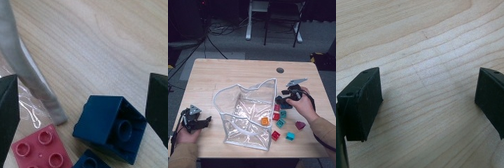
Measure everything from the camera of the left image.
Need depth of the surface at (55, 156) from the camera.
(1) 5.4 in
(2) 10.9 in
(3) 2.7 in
1
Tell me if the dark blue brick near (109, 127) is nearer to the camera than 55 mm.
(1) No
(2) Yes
1
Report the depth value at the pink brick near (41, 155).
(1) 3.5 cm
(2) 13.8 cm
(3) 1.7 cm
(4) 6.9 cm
2
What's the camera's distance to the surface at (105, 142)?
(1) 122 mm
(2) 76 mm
1
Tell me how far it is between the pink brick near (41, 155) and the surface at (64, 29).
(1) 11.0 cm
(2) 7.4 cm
1
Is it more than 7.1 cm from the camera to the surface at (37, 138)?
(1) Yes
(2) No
1
